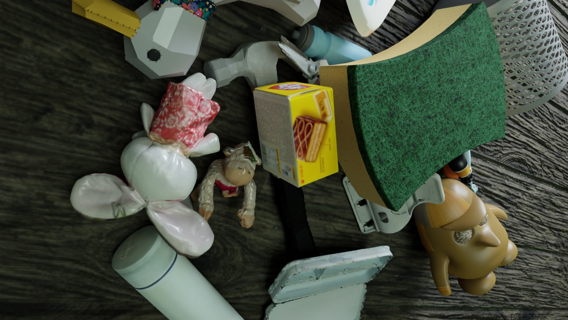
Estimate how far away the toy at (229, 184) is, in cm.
50.1
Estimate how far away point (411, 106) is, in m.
0.512
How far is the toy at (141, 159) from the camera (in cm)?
44.0
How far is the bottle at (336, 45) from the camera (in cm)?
55.1
